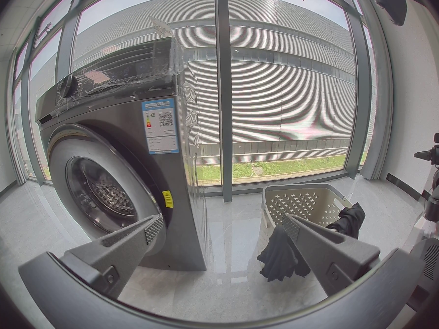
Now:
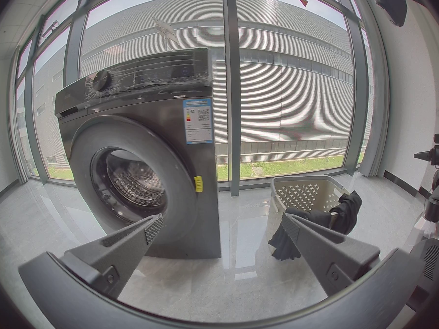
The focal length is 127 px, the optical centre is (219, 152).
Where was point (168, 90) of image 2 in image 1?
[126, 92]
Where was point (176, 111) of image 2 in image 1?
[135, 116]
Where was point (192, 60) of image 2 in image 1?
[151, 54]
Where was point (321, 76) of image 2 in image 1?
[322, 73]
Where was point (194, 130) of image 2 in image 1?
[156, 137]
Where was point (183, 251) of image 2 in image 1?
[166, 261]
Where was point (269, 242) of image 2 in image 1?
[259, 257]
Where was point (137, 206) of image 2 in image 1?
[114, 214]
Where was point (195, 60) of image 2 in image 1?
[155, 53]
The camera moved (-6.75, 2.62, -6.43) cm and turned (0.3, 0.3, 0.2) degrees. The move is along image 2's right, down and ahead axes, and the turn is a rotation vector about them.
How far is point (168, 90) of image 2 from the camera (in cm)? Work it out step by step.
In image 1: (126, 92)
Lens distortion: too large to triangulate
Depth: about 26.4 cm
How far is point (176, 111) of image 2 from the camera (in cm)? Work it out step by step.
In image 1: (135, 116)
Lens distortion: too large to triangulate
Depth: about 28.6 cm
